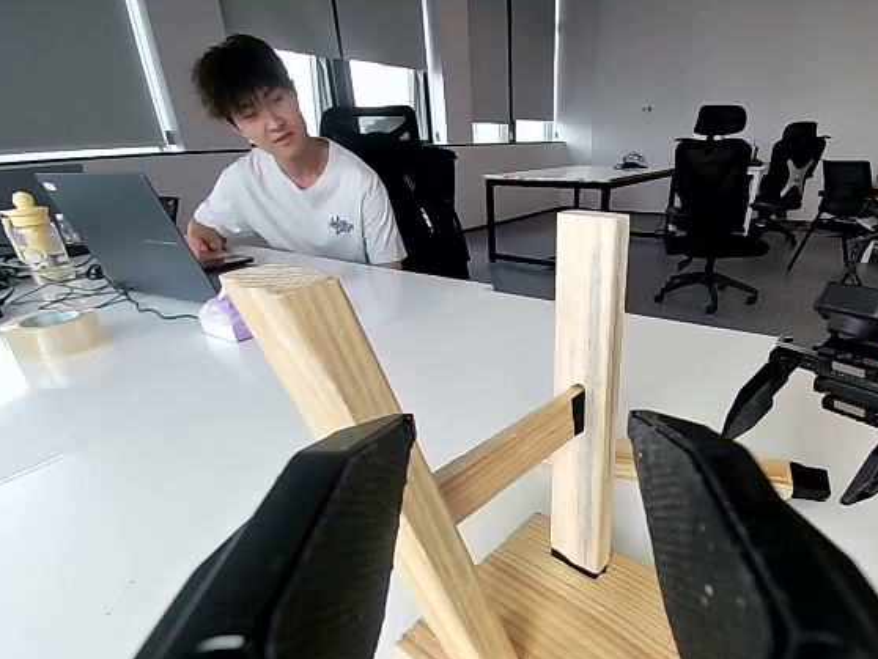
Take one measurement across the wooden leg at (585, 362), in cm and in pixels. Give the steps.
Physical span ≈ 21.1 cm
Endpoints: (573, 566), (594, 214)
Span in the image = √((594 - 573)² + (566 - 214)²) = 353 px
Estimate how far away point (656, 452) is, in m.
0.087
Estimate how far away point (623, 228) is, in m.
0.244
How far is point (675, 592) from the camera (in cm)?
7.8
